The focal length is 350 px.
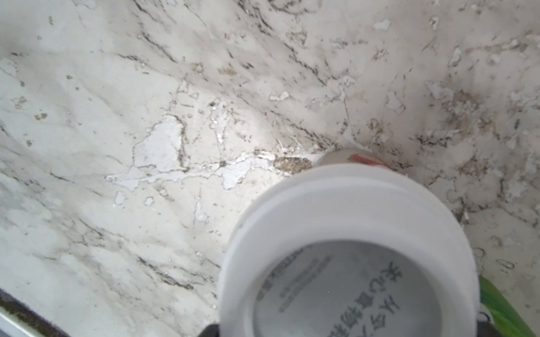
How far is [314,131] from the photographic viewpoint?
0.153 meters

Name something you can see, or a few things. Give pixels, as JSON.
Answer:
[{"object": "sixth jar", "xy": [346, 271]}]

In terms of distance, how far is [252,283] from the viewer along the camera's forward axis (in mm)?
84

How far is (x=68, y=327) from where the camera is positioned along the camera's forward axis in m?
0.221

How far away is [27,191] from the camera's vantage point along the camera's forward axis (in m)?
0.199

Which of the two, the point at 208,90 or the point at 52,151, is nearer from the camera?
the point at 208,90

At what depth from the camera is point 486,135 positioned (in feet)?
0.442

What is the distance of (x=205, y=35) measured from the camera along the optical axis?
0.502 ft

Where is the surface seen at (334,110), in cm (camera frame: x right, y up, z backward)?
(2.9, 2.4, -14.8)

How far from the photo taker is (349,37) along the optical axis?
0.453 feet

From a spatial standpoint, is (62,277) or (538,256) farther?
(62,277)

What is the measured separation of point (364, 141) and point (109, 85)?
0.115 metres

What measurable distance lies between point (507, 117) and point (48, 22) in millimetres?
200

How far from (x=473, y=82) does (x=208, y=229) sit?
13.7 cm

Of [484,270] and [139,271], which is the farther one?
[139,271]

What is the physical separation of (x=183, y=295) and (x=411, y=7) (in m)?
0.170

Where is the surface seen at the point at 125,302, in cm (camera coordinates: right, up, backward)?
(-7.3, -6.5, -20.7)

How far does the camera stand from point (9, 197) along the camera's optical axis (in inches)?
7.99
